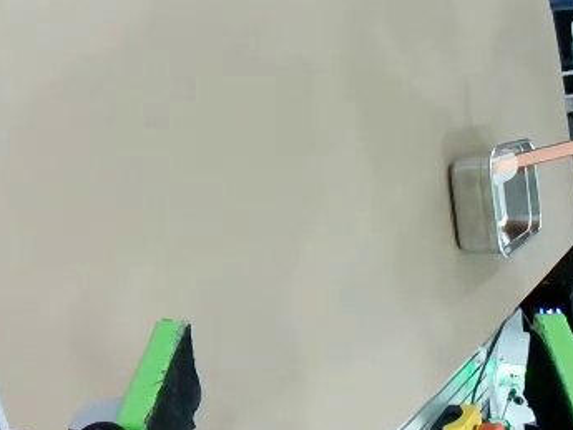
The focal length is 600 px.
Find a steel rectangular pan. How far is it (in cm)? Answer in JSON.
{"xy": [475, 206], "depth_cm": 65.6}
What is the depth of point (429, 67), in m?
0.660
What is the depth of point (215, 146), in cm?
37.8
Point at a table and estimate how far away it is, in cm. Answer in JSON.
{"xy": [191, 57], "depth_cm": 36.8}
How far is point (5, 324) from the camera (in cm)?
24.7
